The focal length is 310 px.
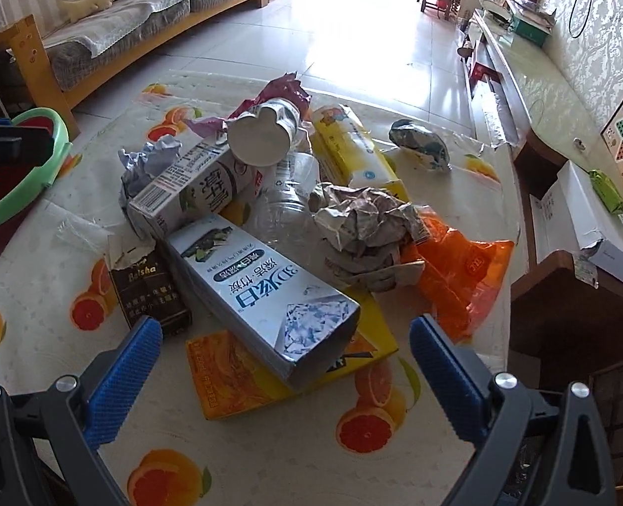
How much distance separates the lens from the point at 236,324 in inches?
6.14

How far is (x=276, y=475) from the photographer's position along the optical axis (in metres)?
0.172

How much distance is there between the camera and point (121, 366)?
0.252 feet

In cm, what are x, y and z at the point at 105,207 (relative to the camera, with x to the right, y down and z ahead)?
(-21.5, -4.5, 26.7)

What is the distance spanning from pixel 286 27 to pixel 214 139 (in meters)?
1.854

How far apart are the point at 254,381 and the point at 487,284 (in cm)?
19.8

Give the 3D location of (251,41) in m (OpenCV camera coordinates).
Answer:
(-0.317, -1.191, 1.403)

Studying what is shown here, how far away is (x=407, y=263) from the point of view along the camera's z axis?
0.619 ft

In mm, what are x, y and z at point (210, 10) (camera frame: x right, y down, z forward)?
(-560, -1400, 1292)

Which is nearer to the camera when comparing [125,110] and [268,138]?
[268,138]

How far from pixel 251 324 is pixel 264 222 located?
0.093 metres

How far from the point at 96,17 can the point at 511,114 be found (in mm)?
1745

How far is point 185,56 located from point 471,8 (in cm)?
270.1

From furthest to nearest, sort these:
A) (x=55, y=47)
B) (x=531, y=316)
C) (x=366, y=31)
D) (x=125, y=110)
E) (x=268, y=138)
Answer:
(x=366, y=31), (x=55, y=47), (x=531, y=316), (x=125, y=110), (x=268, y=138)

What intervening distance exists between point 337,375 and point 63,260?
0.273 m

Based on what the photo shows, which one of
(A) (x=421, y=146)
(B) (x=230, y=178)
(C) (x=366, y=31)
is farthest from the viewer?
(C) (x=366, y=31)

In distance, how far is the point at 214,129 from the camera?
0.263 metres

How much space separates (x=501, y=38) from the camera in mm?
923

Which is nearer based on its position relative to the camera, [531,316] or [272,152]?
[272,152]

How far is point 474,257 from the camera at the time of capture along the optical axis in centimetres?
22.6

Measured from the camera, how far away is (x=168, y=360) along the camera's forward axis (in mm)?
204

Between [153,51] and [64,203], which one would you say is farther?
[153,51]

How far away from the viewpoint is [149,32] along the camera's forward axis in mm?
978
